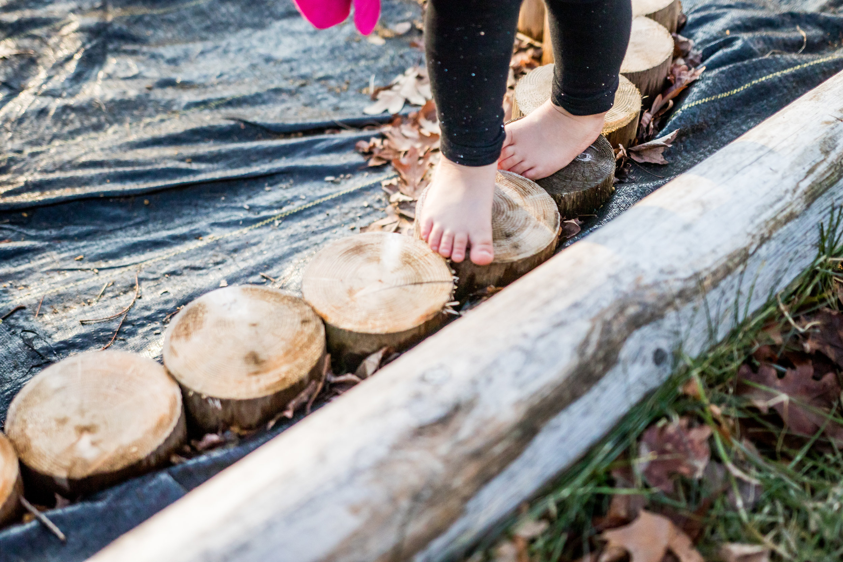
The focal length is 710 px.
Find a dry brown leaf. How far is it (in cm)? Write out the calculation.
Position in the image: (674, 452)
Endpoints: (642, 473), (710, 429)
Apparent size = √((710 − 642)² + (473 − 429)²) = 81 px
Real size ≈ 9.4 cm
Distance from the camera = focal length × real size / apparent size = 710 × 9.4 / 81 = 82.4 cm
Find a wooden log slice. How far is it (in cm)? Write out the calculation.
Position in the image: (95, 422)
Endpoints: (14, 447), (179, 393)
Apparent size = √((179 − 14)² + (447 − 393)²) = 174 px
Real size ≈ 20.6 cm
Distance from the camera = focal length × real size / apparent size = 710 × 20.6 / 174 = 84.1 cm
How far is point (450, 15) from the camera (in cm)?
91.0
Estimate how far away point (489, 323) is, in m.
0.768
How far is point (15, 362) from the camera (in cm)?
113.4
